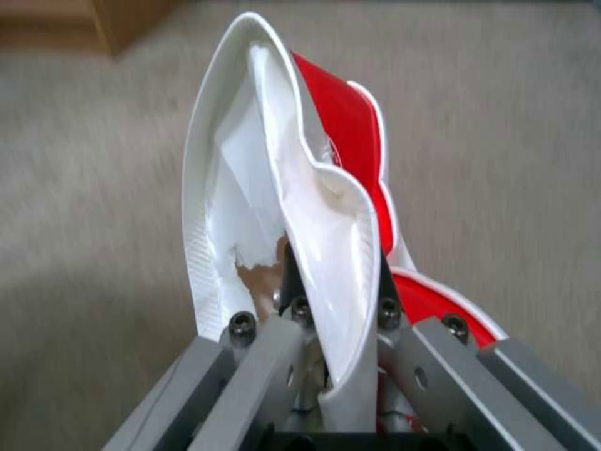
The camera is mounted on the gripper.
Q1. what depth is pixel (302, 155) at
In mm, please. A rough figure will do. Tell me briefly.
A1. I'd say 120 mm.

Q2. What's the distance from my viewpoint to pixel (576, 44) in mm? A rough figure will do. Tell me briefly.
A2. Depth: 264 mm.

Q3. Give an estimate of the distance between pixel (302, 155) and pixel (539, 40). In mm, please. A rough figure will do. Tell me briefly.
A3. Roughly 279 mm in a straight line.

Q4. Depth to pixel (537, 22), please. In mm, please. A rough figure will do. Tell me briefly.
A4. Roughly 283 mm from the viewpoint.

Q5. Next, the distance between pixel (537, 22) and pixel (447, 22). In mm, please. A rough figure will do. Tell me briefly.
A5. Somewhere around 84 mm.

